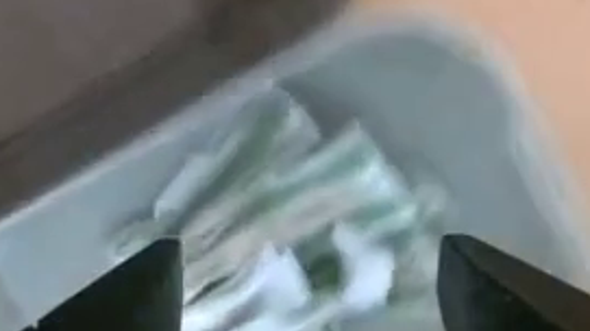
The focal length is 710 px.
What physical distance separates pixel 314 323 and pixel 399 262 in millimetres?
37

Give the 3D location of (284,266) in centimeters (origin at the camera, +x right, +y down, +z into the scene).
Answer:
(-0.4, 3.3, 23.5)

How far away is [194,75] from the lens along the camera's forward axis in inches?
8.72

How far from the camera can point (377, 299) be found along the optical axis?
245 mm

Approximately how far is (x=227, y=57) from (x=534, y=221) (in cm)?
11.1

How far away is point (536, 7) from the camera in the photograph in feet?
0.692

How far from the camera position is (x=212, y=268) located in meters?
0.237

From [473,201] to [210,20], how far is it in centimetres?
10.2

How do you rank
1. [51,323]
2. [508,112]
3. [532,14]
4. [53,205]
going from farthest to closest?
1. [53,205]
2. [532,14]
3. [508,112]
4. [51,323]

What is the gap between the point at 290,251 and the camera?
23.2 centimetres

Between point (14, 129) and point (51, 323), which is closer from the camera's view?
point (51, 323)

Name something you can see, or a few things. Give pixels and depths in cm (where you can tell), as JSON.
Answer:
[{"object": "strips", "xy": [281, 260], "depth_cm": 23.3}, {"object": "grey tray", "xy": [456, 105]}]

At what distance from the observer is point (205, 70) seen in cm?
22.1

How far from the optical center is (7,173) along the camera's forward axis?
0.774ft

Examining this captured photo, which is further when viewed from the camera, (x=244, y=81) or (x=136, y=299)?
(x=244, y=81)

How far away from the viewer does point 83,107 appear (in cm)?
22.7

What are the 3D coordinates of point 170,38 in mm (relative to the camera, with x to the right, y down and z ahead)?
(-39, -40, 218)

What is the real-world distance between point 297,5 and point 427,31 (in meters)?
0.085
